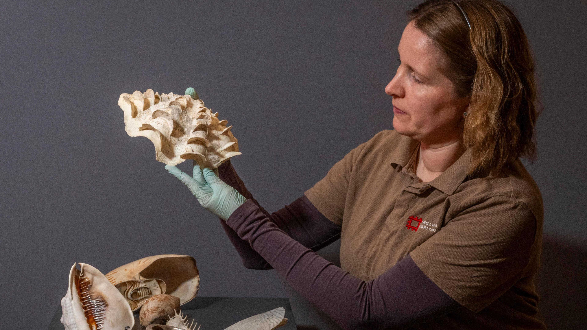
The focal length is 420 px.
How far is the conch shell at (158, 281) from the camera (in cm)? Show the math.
Edges: (105, 276), (196, 262)
Real size ~ 28.9 cm
Apparent size = sqrt((196 - 105)**2 + (276 - 262)**2) = 92 px
Distance from the camera = focal length * real size / apparent size = 420 * 28.9 / 92 = 131.9 cm
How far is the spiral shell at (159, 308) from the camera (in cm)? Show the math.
Edges: (140, 310), (180, 310)
Real size ~ 11.1 cm
Apparent size = 180 - 140 = 40 px
Distance from the camera = focal length * real size / apparent size = 420 * 11.1 / 40 = 116.5 cm
